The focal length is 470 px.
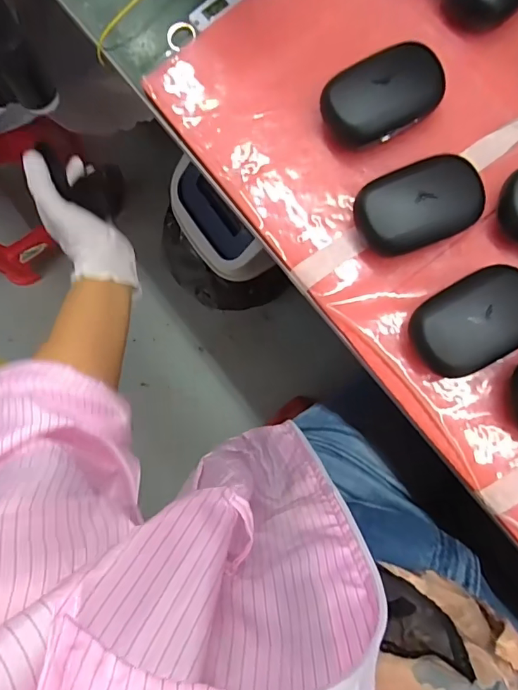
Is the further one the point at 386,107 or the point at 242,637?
the point at 386,107

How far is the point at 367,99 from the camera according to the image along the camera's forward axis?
1.085 ft

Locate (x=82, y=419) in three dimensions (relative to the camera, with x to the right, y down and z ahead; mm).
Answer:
(-133, 56, 357)

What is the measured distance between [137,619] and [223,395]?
0.967 metres

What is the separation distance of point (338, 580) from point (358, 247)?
8.88 inches

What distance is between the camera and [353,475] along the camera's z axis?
46.2 centimetres

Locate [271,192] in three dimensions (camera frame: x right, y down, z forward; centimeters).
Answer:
(1.0, -11.9, 36.8)

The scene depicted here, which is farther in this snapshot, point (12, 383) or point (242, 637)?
point (12, 383)

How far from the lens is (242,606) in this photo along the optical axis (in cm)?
21.1

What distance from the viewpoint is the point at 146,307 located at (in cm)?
113.8

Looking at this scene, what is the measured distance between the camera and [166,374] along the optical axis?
114.1cm

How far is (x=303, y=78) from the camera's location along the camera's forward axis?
378 mm

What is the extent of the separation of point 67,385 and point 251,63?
29.6 cm

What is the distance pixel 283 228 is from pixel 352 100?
0.328ft

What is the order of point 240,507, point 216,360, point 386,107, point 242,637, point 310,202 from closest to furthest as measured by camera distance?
point 242,637, point 240,507, point 386,107, point 310,202, point 216,360

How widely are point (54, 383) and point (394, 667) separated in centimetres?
28.2

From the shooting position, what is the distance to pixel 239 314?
109.6cm

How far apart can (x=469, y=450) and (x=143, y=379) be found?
916 millimetres

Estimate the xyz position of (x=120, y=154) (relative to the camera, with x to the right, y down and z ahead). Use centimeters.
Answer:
(-32.3, -44.2, 110.0)

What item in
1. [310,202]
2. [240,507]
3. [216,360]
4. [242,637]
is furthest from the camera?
[216,360]

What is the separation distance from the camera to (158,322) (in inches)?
44.89

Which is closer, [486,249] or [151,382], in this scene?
[486,249]

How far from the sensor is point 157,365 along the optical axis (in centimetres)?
114.2
